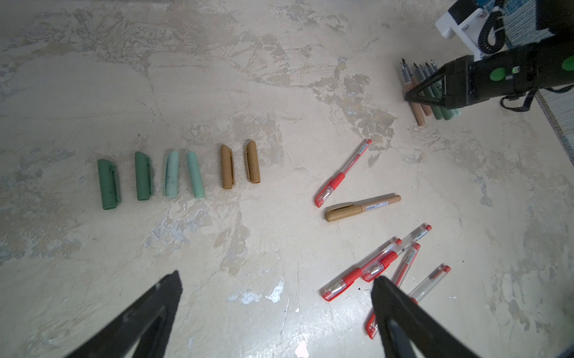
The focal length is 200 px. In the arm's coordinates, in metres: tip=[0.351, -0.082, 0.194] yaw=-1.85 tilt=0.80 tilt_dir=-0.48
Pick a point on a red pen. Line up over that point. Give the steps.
Red pen: at (329, 188)
Going straight down, the gripper lands at: (245, 259)
Gap right in the picture ≈ 0.124 m
Gap up in the picture ≈ 0.092 m
Picture right, in the arm's axes = (cos(yaw), sin(yaw)) = (cos(-1.85), sin(-1.85)) = (-0.276, -0.961)
Picture up, in the arm's axes = (-sin(yaw), cos(yaw)) = (0.961, -0.276)
Move = gap right × picture right + gap up × picture up = 0.124 × (-0.276, -0.961) + 0.092 × (0.961, -0.276) = (0.054, -0.145) m
New position = tip + move = (0.351, -0.082) + (0.054, -0.145) = (0.405, -0.227) m
Length of the move = √(0.054² + (-0.145)²) = 0.155 m
Lined up before the move (within 0.02 m)? 0.155 ≥ 0.02, so no
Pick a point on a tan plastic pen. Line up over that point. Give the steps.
Tan plastic pen: at (353, 209)
Going straight down, the gripper lands at: (245, 259)
Gap right in the picture ≈ 0.159 m
Gap up in the picture ≈ 0.062 m
Picture right, in the arm's axes = (cos(yaw), sin(yaw)) = (cos(-1.85), sin(-1.85)) = (-0.276, -0.961)
Picture up, in the arm's axes = (-sin(yaw), cos(yaw)) = (0.961, -0.276)
Move = gap right × picture right + gap up × picture up = 0.159 × (-0.276, -0.961) + 0.062 × (0.961, -0.276) = (0.016, -0.170) m
New position = tip + move = (0.351, -0.082) + (0.016, -0.170) = (0.367, -0.252) m
Length of the move = √(0.016² + (-0.170)²) = 0.171 m
Lined up before the move (within 0.02 m)? 0.171 ≥ 0.02, so no
